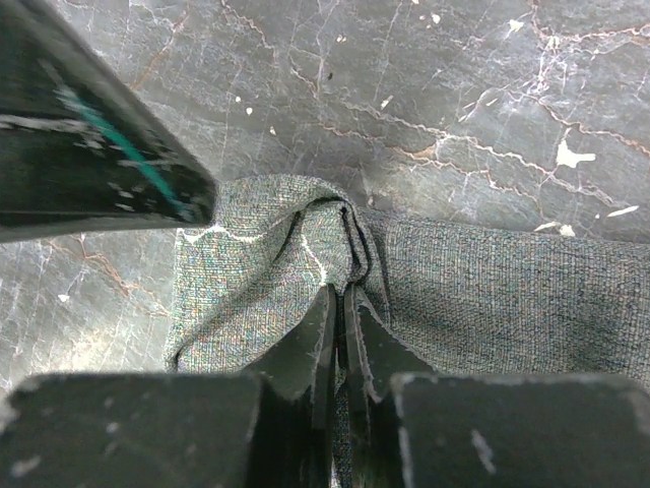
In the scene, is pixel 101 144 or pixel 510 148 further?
pixel 510 148

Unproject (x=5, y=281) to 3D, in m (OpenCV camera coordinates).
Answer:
(-0.166, 0.019, 0.234)

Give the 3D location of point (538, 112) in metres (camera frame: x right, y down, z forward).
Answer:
(0.068, -0.042, 0.136)

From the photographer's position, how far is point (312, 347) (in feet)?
0.299

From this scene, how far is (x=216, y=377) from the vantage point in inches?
1.34

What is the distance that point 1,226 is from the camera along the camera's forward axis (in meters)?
0.089

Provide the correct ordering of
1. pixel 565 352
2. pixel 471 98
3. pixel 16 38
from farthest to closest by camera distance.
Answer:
pixel 471 98, pixel 565 352, pixel 16 38

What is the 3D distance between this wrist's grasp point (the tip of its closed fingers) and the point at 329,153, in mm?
53

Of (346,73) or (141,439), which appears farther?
(346,73)

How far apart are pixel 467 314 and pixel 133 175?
0.099 metres

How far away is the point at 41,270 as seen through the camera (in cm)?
22.4

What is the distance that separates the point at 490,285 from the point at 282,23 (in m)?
0.124

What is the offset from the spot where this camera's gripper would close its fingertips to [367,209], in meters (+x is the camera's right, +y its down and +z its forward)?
(0.010, -0.030, 0.009)

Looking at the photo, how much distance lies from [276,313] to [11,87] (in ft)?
0.328

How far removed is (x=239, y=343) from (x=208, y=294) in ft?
0.071

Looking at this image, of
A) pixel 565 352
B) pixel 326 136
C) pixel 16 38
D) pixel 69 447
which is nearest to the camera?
pixel 69 447

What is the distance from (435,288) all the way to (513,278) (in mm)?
23

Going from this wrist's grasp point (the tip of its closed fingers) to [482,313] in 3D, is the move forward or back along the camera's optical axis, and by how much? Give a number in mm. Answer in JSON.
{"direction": "back", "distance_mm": 20}

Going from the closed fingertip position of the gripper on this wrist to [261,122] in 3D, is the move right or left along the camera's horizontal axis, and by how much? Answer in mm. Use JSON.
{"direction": "left", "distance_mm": 31}

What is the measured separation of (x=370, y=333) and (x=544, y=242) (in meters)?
0.058

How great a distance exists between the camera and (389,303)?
0.143m

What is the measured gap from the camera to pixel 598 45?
0.130m

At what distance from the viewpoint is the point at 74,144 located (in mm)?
93

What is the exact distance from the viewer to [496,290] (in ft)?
0.414

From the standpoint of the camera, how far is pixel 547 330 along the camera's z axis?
12.2 cm

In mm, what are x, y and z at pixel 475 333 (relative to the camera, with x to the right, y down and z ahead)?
(46, 28, 133)
